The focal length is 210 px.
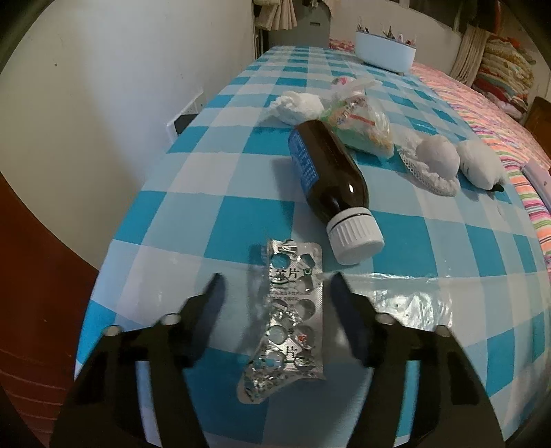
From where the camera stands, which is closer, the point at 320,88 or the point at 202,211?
the point at 202,211

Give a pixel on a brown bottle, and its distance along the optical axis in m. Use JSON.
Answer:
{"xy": [331, 176], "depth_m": 0.127}

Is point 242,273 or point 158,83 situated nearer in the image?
point 242,273

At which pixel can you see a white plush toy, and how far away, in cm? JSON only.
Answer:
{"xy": [437, 162], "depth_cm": 15.5}

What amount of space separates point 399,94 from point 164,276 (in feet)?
1.679

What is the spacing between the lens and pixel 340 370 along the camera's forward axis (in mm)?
94

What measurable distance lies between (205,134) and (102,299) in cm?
20.5

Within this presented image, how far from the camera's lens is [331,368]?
0.095 metres

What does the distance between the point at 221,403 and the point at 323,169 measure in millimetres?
154

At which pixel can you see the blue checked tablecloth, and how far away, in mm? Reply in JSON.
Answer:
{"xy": [241, 221], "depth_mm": 152}

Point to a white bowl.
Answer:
[384,52]

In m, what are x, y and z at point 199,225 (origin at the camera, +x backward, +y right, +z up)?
(-0.151, -0.058, 0.001)

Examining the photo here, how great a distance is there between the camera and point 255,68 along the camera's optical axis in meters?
0.406

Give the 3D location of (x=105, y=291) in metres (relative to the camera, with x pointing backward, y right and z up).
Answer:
(-0.118, -0.132, -0.050)

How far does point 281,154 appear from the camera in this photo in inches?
7.72

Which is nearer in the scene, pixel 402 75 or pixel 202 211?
pixel 202 211

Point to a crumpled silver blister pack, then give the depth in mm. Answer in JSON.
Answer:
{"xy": [286, 317], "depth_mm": 106}

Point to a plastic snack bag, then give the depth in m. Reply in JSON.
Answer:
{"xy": [358, 128], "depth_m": 0.173}

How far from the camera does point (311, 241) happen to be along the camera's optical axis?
0.142m

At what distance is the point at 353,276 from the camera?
12.7 cm

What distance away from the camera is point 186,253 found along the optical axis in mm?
138

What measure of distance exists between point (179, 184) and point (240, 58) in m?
1.132

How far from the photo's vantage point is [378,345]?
0.064 metres
